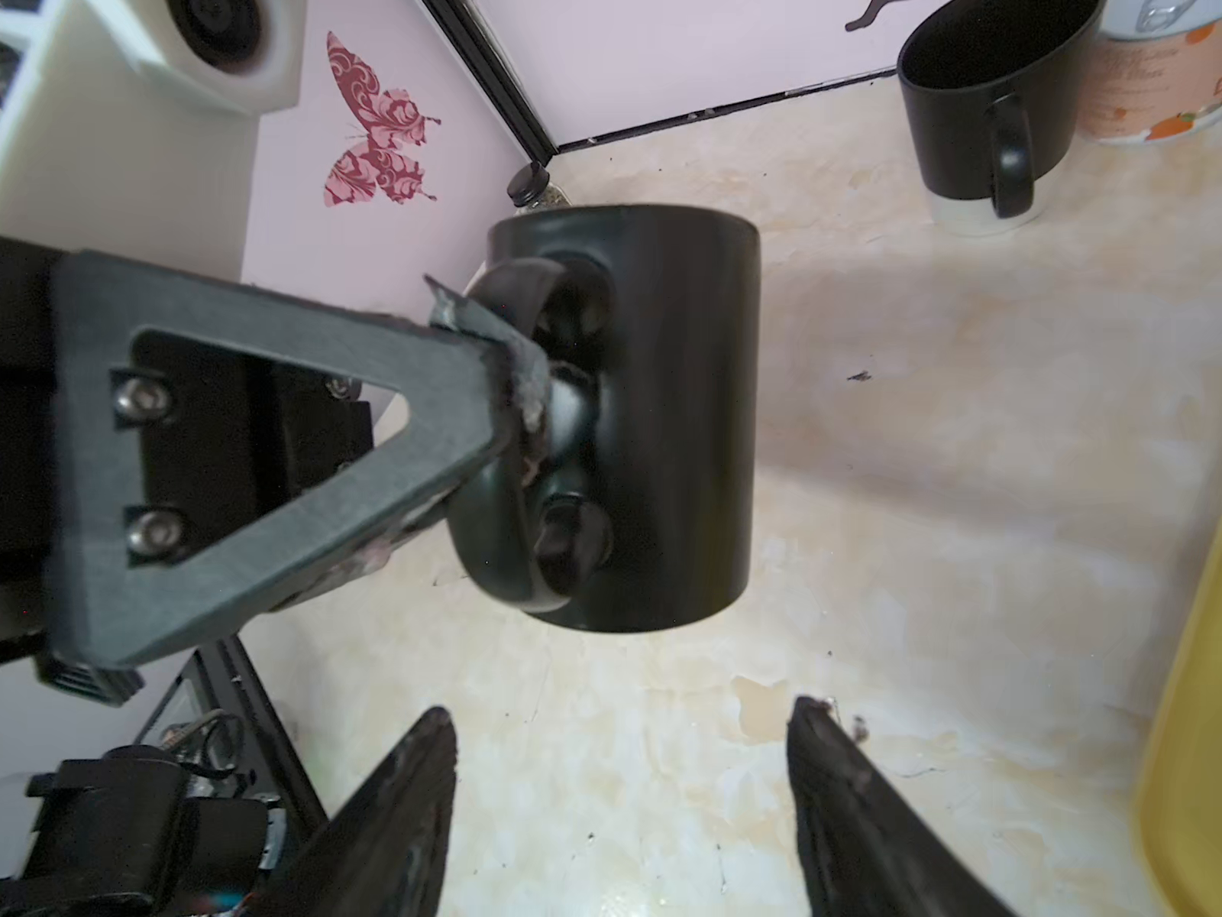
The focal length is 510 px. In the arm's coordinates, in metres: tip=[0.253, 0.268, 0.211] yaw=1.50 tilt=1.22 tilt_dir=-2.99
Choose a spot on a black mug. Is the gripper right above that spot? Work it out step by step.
Black mug: at (667, 413)
Going straight down, the gripper lands at: (842, 817)
Gap right in the image ≈ 0.019 m (measured parallel to the ground, though from here the point appears left of the landing spot)
Gap up in the image ≈ 0.060 m
Image right, in the arm's axes = (cos(yaw), sin(yaw)) = (cos(1.50), sin(1.50)) = (0.071, 0.997)
Image up, in the arm's axes = (-sin(yaw), cos(yaw)) = (-0.997, 0.071)
Move = gap right × image right + gap up × image up = 0.019 × (0.071, 0.997) + 0.060 × (-0.997, 0.071) = (-0.058, 0.023) m
Target = tip + move = (0.253, 0.268) + (-0.058, 0.023) = (0.195, 0.291) m
Distance to move = √((-0.058)² + 0.023²) = 0.062 m
Lined up (within 0.02 m)? 0.062 ≥ 0.02, so no
